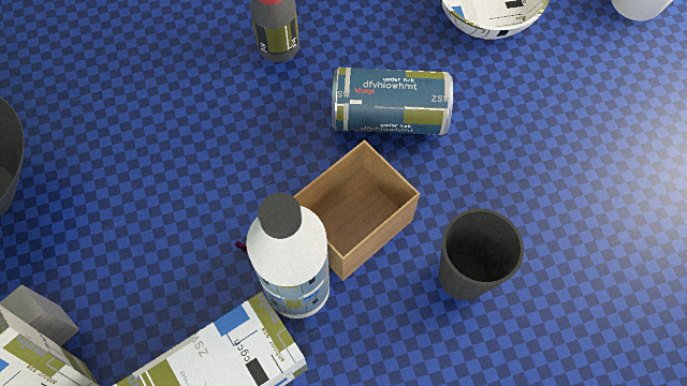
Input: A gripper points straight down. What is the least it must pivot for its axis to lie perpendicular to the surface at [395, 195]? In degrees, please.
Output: 90
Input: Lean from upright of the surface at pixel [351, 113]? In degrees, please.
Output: 33
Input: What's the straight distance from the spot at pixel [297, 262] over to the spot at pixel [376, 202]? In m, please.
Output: 0.198
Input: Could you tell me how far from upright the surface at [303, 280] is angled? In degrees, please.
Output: 1
